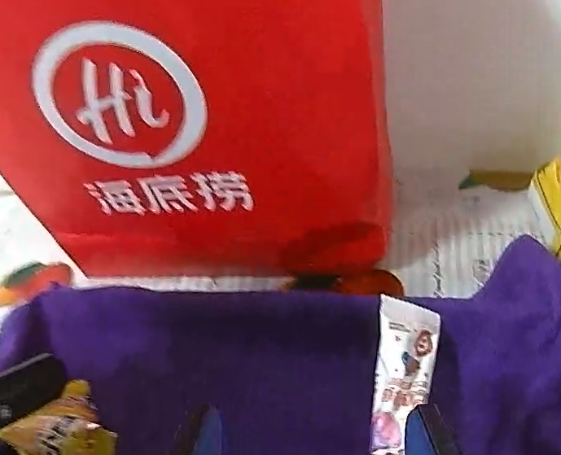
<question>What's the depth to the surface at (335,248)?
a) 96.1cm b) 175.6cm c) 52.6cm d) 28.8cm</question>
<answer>d</answer>
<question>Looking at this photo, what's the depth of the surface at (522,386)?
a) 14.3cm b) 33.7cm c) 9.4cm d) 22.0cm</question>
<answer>d</answer>
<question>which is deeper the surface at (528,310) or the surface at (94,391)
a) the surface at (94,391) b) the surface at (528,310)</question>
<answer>a</answer>
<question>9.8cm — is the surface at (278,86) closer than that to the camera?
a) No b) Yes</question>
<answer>a</answer>
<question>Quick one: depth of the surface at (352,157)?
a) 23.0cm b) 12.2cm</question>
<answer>a</answer>
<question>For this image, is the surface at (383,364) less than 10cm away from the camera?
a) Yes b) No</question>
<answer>b</answer>
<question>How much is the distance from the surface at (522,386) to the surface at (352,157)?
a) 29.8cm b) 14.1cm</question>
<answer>b</answer>
